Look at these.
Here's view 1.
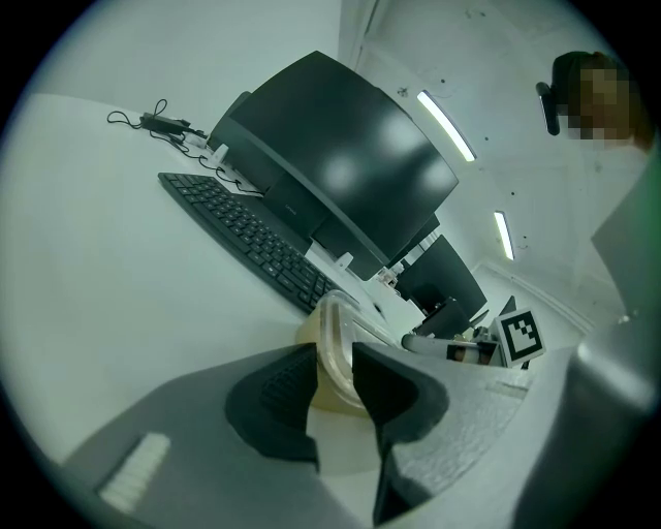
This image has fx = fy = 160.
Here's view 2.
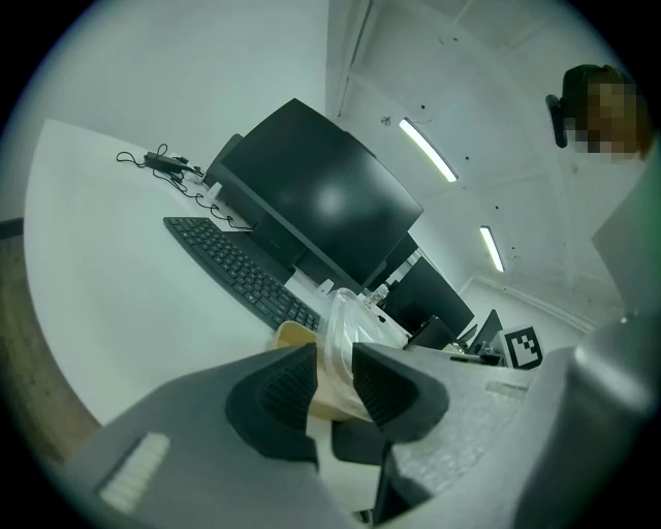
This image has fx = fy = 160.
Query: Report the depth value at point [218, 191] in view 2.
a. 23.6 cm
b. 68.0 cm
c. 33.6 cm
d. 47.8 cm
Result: d
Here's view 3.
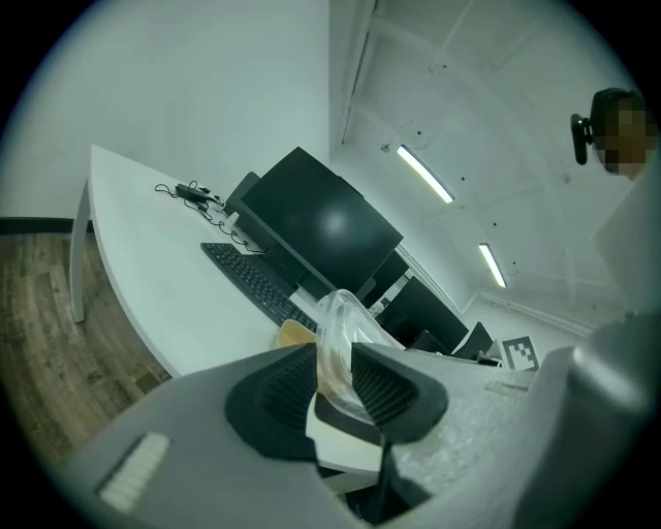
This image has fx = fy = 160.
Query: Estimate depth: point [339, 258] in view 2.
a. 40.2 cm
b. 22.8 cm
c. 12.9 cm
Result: a
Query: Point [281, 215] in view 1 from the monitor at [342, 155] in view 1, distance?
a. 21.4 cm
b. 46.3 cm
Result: a
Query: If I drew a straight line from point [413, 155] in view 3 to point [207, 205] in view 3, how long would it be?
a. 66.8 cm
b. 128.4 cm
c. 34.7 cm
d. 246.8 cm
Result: d
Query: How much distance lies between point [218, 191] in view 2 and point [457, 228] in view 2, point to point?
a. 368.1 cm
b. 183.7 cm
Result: a
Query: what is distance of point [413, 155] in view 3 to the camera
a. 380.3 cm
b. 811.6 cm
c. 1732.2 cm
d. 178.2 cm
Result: d
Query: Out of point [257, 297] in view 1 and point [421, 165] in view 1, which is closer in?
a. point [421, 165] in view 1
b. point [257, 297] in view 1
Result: b
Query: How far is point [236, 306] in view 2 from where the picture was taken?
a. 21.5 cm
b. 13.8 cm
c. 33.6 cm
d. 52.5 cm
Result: a
